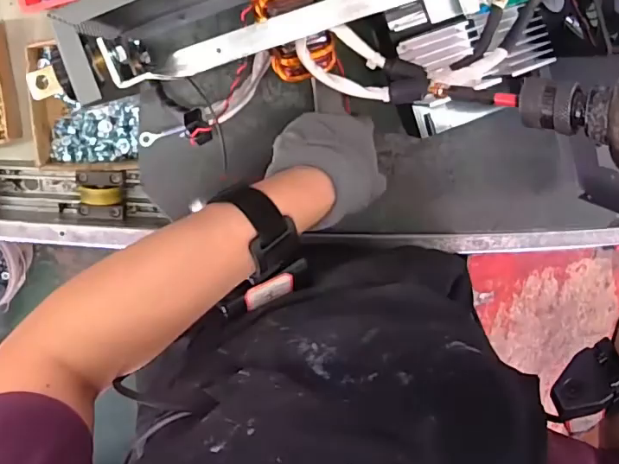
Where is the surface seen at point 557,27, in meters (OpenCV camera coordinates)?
(0.239, -0.167, 0.423)

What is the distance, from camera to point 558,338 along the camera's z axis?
67.9 cm

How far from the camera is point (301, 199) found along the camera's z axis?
1.158 ft

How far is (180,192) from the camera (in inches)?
20.40

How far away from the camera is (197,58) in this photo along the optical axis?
327 mm

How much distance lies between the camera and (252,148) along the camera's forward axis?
0.513 m

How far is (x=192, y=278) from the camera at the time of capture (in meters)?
0.310

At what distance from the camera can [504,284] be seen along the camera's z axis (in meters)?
0.633

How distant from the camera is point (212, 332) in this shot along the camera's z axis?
0.381m

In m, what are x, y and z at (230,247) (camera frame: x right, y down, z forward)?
(-0.048, 0.010, 0.325)

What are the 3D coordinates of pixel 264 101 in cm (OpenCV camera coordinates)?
(-4.1, -12.4, 49.8)

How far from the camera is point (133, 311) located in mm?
283
